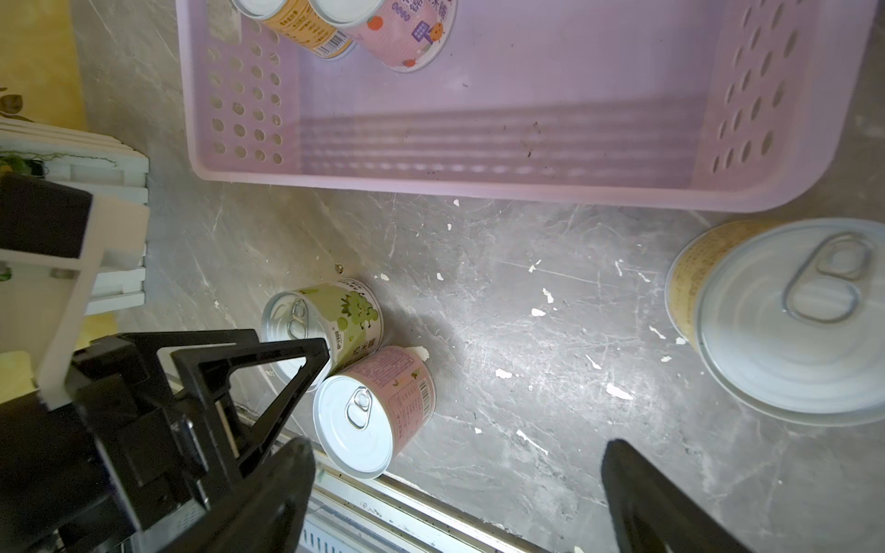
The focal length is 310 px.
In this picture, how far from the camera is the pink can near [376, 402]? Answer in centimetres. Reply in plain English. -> From where the picture was taken, the pink can near [376, 402] is about 21.7 cm away.
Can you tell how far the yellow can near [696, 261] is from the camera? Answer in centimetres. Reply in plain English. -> The yellow can near [696, 261] sits 15.6 cm from the camera.
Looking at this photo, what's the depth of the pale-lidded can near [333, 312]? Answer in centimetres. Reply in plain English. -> The pale-lidded can near [333, 312] sits 23.7 cm from the camera.
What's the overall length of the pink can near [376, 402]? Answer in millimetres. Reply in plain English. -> The longest measurement of the pink can near [376, 402] is around 99 mm.
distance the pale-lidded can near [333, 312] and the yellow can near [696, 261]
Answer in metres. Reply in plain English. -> The pale-lidded can near [333, 312] and the yellow can near [696, 261] are 0.230 m apart.
